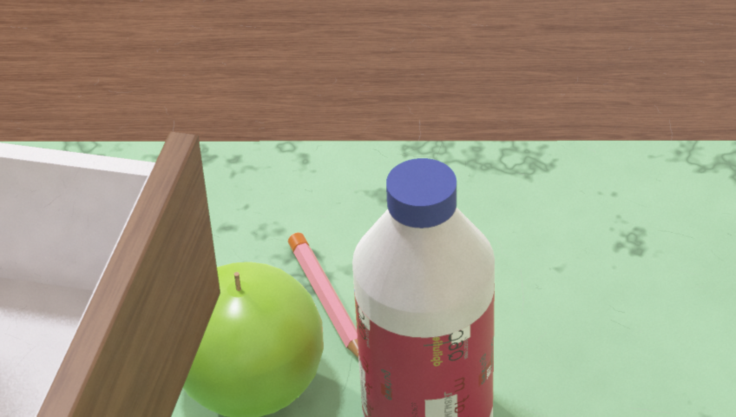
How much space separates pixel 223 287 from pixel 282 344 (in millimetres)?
40

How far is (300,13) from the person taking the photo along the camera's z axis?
103.37 inches

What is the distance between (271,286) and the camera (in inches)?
32.71

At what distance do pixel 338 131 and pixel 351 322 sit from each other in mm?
1541

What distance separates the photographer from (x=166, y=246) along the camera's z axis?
0.679 metres

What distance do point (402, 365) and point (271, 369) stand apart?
0.069 meters

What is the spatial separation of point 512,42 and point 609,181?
160.0cm

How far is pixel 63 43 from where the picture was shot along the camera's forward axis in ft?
8.515

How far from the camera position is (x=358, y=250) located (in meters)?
0.781

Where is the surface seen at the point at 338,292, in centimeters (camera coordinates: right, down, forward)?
(-1.5, 4.4, 92.0)

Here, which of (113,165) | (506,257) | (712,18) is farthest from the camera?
(712,18)

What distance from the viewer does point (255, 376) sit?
81.7cm

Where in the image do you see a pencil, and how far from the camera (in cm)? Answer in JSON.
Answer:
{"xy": [325, 291], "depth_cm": 90.9}

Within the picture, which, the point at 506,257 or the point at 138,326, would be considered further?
the point at 506,257

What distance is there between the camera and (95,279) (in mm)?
762

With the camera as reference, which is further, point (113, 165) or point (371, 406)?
point (371, 406)

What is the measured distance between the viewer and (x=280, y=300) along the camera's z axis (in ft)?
2.714

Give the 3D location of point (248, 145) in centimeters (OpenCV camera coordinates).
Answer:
(-6.8, -3.6, 100.7)
